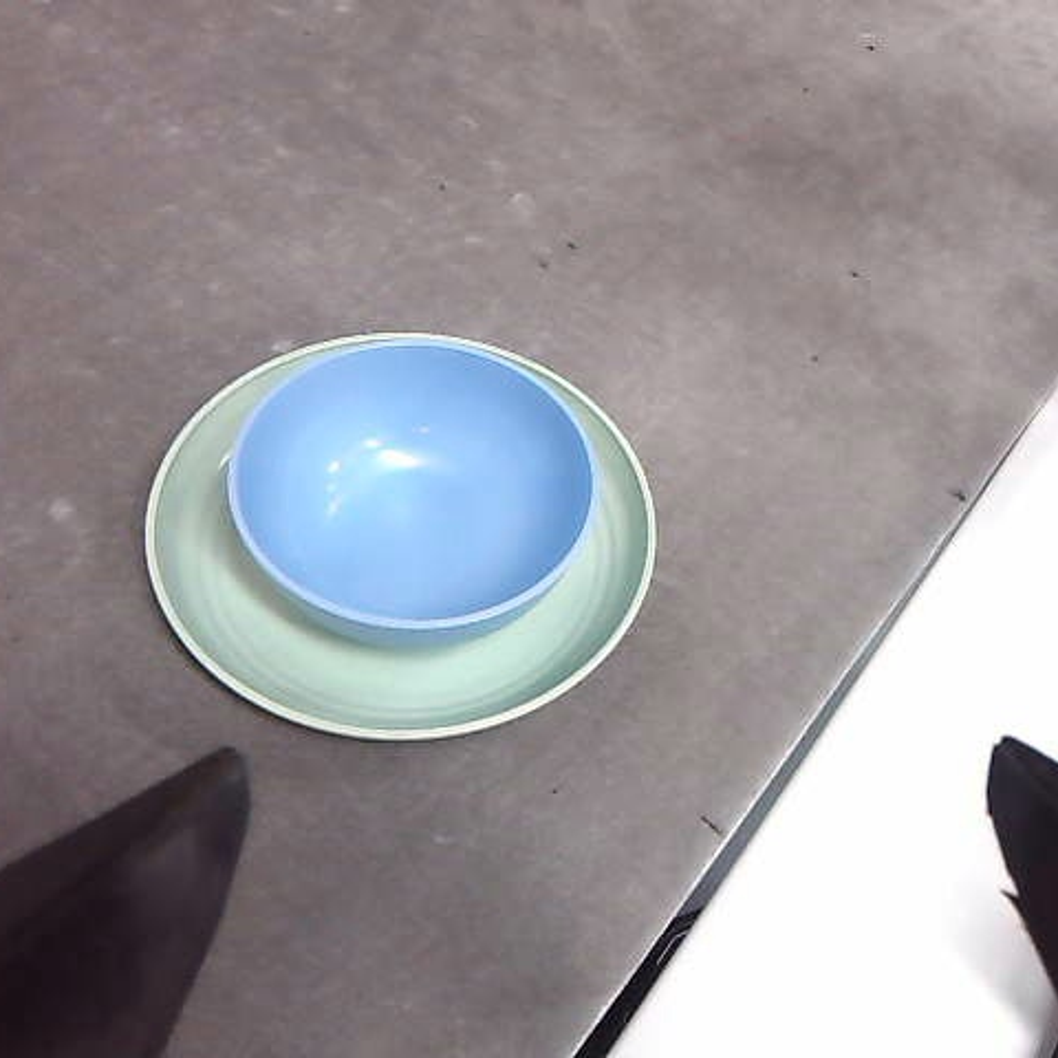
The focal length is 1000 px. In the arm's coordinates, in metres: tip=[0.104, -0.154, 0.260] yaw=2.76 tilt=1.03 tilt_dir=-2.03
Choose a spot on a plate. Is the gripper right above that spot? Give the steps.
Plate: at (609, 585)
Where the gripper would land: below the image
Offset right in the image ≈ 0.022 m
Offset up in the image ≈ 0.190 m
Image right, in the arm's axes = (cos(yaw), sin(yaw)) = (cos(2.76), sin(2.76)) = (-0.928, 0.372)
Image up, in the arm's axes = (-sin(yaw), cos(yaw)) = (-0.372, -0.928)
Move = offset right × image right + offset up × image up = 0.022 × (-0.928, 0.372) + 0.190 × (-0.372, -0.928) = (-0.091, -0.168) m
New position = tip + move = (0.104, -0.154) + (-0.091, -0.168) = (0.013, -0.322) m
Distance to move = √((-0.091)² + (-0.168)²) = 0.191 m
Lined up (within 0.02 m)? 0.191 ≥ 0.02, so no
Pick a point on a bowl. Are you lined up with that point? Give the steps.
Bowl: at (408, 486)
Where the gripper would land: below the image
Offset right in the image ≈ -0.067 m
Offset up in the image ≈ 0.233 m
Image right, in the arm's axes = (cos(yaw), sin(yaw)) = (cos(2.76), sin(2.76)) = (-0.928, 0.372)
Image up, in the arm's axes = (-sin(yaw), cos(yaw)) = (-0.372, -0.928)
Move = offset right × image right + offset up × image up = -0.067 × (-0.928, 0.372) + 0.233 × (-0.372, -0.928) = (-0.024, -0.241) m
New position = tip + move = (0.104, -0.154) + (-0.024, -0.241) = (0.080, -0.395) m
Distance to move = √((-0.024)² + (-0.241)²) = 0.242 m
Lined up (within 0.02 m)? 0.242 ≥ 0.02, so no
